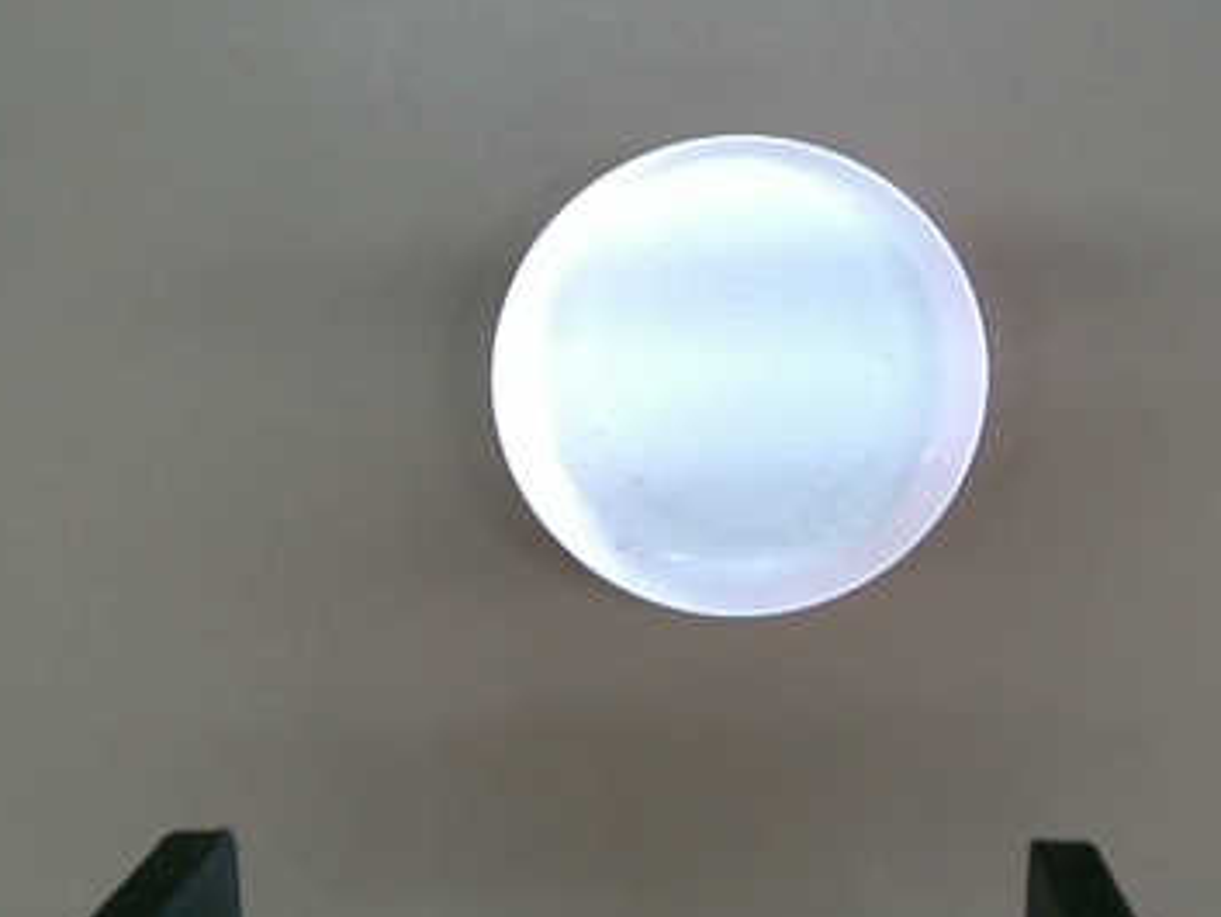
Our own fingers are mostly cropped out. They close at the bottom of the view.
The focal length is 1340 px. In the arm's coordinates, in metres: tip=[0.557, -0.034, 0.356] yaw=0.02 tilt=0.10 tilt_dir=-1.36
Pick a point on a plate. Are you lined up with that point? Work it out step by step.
Plate: at (738, 382)
Spot straight below the gripper: (678, 342)
Gap right in the image ≈ 0.023 m
Gap up in the image ≈ -0.016 m
Image right, in the arm's axes = (cos(yaw), sin(yaw)) = (cos(0.02), sin(0.02)) = (1.000, 0.020)
Image up, in the arm's axes = (-sin(yaw), cos(yaw)) = (-0.020, 1.000)
Move = gap right × image right + gap up × image up = 0.023 × (1.000, 0.020) + (-0.016) × (-0.020, 1.000) = (0.023, -0.016) m
New position = tip + move = (0.557, -0.034) + (0.023, -0.016) = (0.580, -0.050) m
Distance to move = √(0.023² + (-0.016)²) = 0.028 m
Lined up (within 0.02 m)? 0.028 ≥ 0.02, so no
